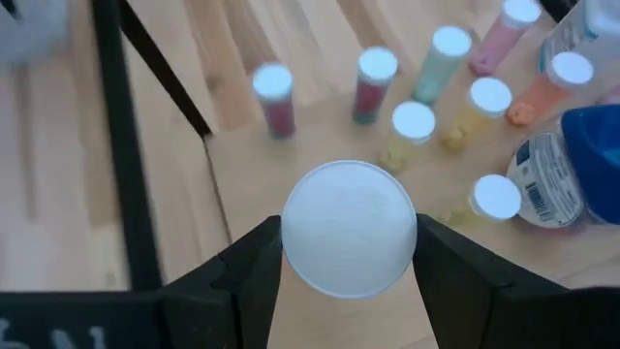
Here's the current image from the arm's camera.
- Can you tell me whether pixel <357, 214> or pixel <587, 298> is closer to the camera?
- Pixel <587, 298> sits closer.
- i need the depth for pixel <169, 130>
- Maybe 12.0 inches.
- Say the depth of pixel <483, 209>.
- The camera is 6.8 inches from pixel <483, 209>.
